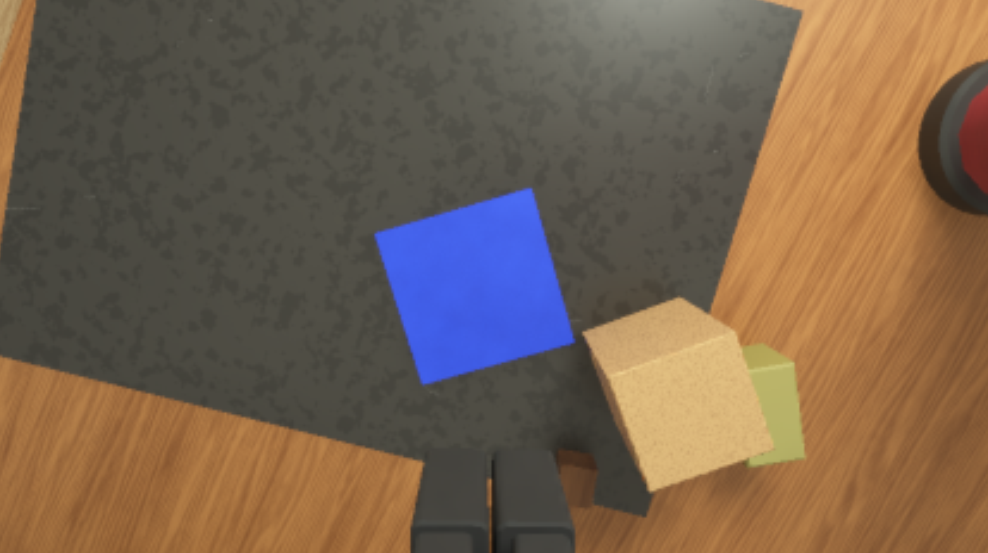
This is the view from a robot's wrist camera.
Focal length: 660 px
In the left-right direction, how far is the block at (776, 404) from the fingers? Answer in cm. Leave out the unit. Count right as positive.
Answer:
+16.0
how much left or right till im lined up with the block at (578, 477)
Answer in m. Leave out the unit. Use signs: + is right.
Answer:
+0.057
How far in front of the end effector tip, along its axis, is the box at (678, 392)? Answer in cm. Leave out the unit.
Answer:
18.4
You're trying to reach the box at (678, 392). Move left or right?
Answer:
right
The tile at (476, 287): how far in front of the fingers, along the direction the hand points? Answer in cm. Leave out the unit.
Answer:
27.8
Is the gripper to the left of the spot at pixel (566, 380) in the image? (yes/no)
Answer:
Yes
